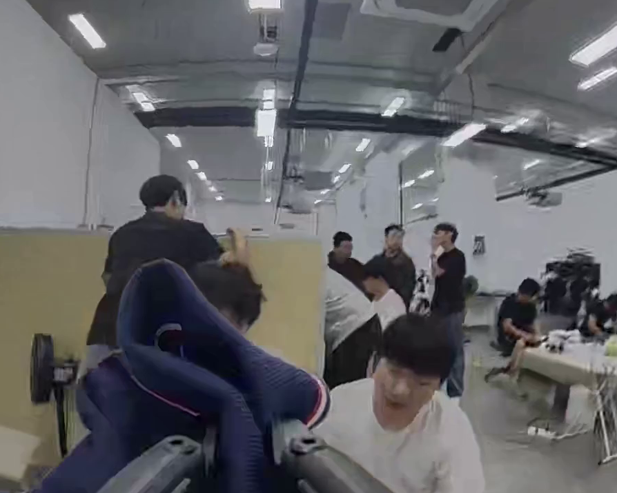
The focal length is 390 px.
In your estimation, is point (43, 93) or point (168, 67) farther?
point (168, 67)

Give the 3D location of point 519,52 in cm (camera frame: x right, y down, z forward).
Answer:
(362.5, -317.5, 553.9)

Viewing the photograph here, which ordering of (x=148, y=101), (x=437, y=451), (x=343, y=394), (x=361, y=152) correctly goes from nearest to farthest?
(x=437, y=451) < (x=343, y=394) < (x=148, y=101) < (x=361, y=152)

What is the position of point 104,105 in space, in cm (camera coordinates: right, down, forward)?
(-213.2, -155.3, 364.2)

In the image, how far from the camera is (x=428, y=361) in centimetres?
94.5

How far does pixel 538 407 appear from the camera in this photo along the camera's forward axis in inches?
128.02

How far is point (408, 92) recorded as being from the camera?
685.7 centimetres

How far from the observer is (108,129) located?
3.801m

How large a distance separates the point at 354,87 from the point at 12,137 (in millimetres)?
5814

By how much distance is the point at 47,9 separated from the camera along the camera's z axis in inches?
178.47

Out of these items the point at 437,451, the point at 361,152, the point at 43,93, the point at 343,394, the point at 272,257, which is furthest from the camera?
the point at 361,152

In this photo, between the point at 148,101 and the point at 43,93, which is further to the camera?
the point at 148,101

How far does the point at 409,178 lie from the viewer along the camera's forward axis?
24.615 feet

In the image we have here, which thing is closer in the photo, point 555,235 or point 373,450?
point 373,450

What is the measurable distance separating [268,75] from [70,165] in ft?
15.076

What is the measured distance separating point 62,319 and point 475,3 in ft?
11.915

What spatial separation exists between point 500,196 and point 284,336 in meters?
7.217

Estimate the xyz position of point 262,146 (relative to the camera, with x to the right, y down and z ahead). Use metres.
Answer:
(-0.809, -1.840, 7.029)

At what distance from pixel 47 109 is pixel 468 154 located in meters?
7.246

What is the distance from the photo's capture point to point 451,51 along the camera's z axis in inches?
261.46

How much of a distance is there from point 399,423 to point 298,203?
20.651 feet

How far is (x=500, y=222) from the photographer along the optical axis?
7.492m

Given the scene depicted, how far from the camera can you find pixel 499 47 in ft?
18.202
